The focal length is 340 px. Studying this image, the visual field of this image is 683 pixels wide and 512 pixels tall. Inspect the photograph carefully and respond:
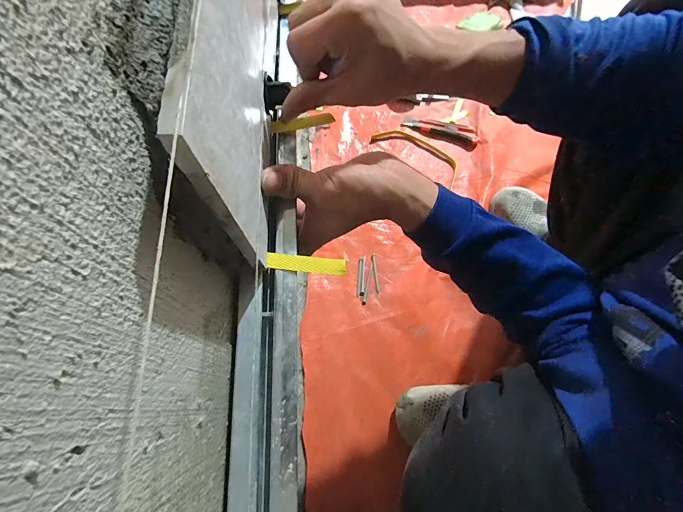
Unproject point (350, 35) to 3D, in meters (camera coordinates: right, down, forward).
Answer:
(0.006, -0.141, 0.217)

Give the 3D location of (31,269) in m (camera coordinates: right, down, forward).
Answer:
(-0.077, 0.003, 0.085)

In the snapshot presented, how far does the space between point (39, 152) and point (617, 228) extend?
0.502 m

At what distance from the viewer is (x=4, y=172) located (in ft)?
0.259

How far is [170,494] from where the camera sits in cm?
14.7

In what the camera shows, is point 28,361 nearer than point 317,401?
Yes

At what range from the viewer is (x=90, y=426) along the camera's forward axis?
0.102m

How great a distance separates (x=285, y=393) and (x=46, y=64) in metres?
0.199

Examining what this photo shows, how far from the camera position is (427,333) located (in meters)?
0.618

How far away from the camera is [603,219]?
41.4 cm

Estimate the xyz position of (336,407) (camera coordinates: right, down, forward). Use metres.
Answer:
(-0.009, 0.254, 0.569)

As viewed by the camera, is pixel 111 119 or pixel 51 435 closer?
pixel 51 435

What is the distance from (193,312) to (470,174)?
0.685 meters

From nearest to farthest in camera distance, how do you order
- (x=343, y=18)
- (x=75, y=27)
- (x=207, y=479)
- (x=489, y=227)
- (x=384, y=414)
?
(x=75, y=27) < (x=207, y=479) < (x=343, y=18) < (x=489, y=227) < (x=384, y=414)

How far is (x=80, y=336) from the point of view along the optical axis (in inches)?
3.94

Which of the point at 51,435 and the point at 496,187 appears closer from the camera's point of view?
the point at 51,435

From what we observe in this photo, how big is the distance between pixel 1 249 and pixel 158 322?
0.240 ft

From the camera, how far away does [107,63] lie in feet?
0.387

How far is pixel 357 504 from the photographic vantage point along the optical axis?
0.541 meters

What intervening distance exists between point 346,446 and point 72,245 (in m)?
0.561

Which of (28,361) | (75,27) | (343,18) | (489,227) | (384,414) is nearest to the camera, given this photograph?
(28,361)

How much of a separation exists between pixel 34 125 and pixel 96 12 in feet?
0.178

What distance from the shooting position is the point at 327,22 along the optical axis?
8.32 inches
